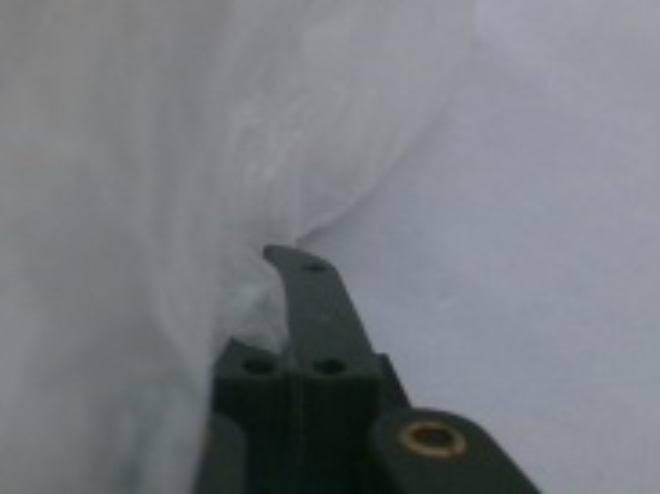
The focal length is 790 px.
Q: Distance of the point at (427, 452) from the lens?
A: 7.1 cm.
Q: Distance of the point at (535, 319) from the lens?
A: 13.0 cm.
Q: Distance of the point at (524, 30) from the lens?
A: 15.6 cm.
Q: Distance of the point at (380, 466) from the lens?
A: 6.9 cm.
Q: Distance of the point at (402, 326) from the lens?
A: 12.9 cm.
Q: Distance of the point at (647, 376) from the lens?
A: 12.7 cm.
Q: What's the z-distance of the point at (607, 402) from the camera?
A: 12.5 cm.
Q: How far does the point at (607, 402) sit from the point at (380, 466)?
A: 6.7 cm.
